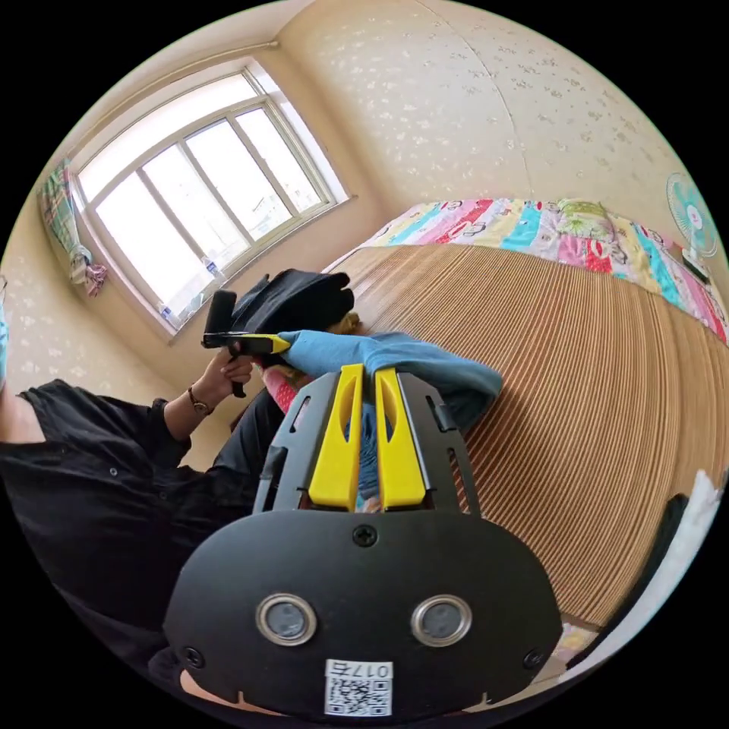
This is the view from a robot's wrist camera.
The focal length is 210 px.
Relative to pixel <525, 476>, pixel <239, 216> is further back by 98.2 centimetres.
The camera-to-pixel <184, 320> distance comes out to 121.0 centimetres.
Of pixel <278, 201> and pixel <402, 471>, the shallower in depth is pixel <402, 471>.
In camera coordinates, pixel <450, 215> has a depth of 103.1 centimetres.
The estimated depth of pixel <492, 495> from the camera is 25.4 centimetres.
